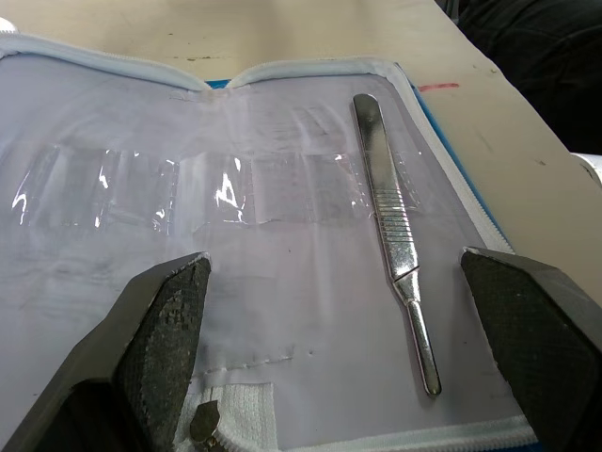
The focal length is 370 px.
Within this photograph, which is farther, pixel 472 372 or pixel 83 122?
pixel 83 122

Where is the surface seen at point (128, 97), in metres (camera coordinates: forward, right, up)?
(0.141, -0.067, 0.049)

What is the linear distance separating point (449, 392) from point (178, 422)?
0.187ft

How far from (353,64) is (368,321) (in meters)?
0.123

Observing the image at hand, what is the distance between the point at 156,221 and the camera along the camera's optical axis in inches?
4.20

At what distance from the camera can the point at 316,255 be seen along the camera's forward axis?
0.328 ft

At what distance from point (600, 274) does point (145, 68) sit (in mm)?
177

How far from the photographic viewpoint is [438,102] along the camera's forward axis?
16.2 cm

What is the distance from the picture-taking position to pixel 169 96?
14.5cm

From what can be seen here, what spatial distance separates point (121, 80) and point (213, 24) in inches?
3.16

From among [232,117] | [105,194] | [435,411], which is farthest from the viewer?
[232,117]

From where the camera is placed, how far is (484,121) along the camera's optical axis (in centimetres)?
15.3

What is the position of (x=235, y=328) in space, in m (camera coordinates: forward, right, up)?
(0.089, -0.016, -0.025)

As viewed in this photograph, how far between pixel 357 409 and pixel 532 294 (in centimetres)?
4.2

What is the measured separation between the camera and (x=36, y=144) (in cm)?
11.5

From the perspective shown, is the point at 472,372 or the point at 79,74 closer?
the point at 472,372

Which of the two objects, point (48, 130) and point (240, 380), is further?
point (48, 130)

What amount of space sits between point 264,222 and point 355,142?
0.048 metres

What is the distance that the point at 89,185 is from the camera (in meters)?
0.111

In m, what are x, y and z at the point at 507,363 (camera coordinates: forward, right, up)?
(0.077, 0.043, -0.029)

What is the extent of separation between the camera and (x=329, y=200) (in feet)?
0.371

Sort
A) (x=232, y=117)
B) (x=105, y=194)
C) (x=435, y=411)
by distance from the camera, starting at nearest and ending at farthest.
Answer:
(x=435, y=411)
(x=105, y=194)
(x=232, y=117)

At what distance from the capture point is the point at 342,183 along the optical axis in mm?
118
